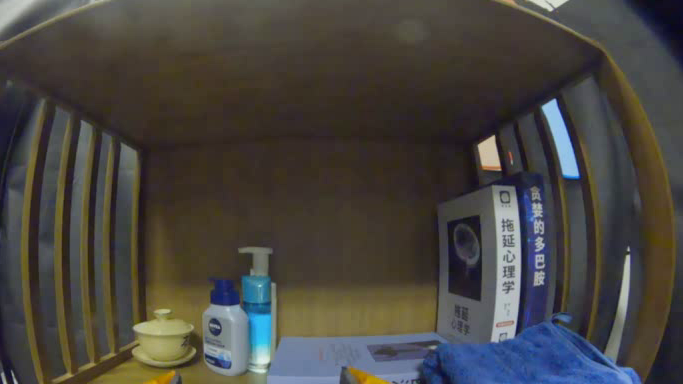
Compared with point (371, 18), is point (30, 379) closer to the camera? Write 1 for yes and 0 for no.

0

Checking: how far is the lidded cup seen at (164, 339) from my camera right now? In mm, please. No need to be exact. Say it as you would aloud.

Three hundred six millimetres

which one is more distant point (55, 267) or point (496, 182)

Point (496, 182)

